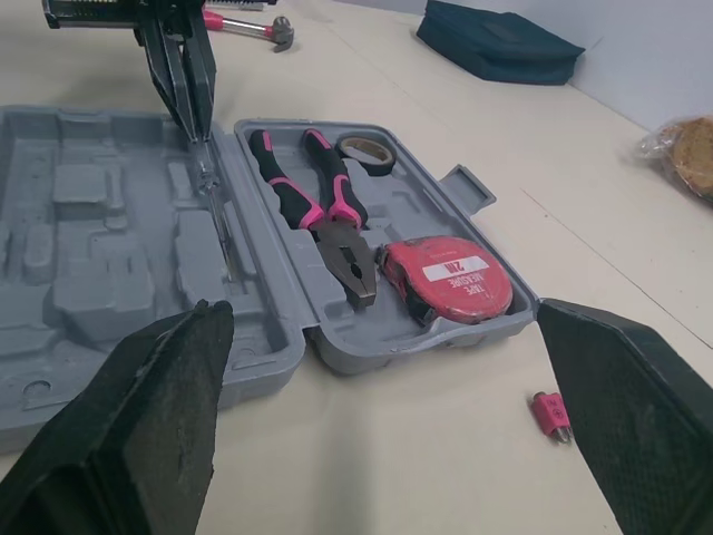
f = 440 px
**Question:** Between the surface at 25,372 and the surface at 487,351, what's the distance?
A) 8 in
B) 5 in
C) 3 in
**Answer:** A) 8 in

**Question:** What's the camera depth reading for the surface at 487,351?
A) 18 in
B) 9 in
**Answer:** B) 9 in

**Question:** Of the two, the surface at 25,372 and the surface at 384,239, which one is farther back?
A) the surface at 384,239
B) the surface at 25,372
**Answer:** A) the surface at 384,239

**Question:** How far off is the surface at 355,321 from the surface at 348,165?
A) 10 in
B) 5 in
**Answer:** B) 5 in

